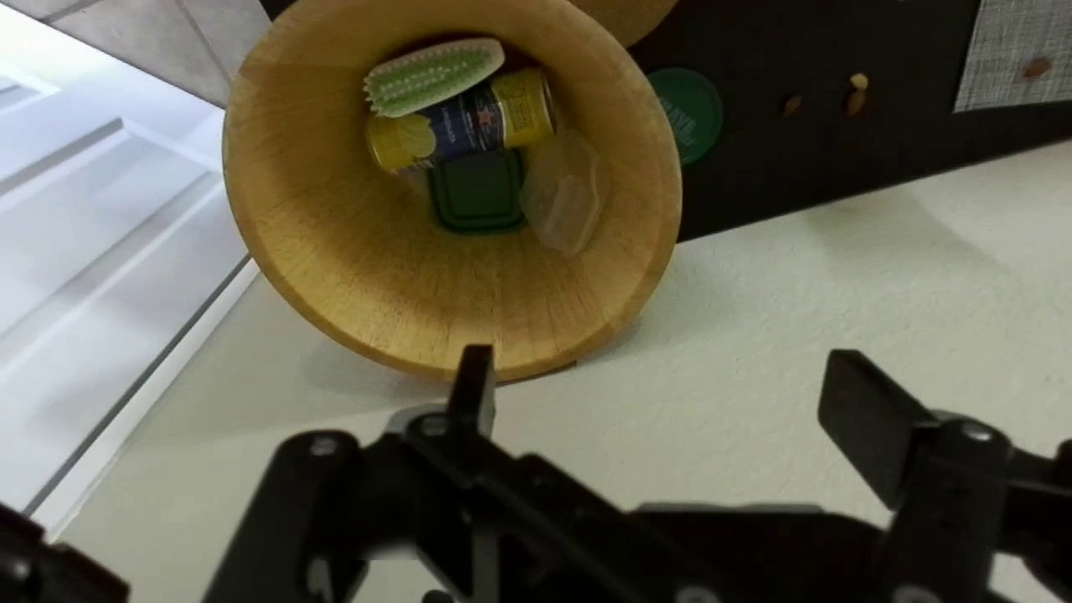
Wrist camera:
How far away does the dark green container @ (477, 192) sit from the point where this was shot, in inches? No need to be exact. 22 inches
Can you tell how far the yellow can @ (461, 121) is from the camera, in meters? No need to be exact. 0.47 meters
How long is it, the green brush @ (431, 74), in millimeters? 107 millimeters
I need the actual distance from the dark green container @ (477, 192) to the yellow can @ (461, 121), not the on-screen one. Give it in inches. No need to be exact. 4 inches
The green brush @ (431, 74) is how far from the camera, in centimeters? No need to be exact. 44 centimeters
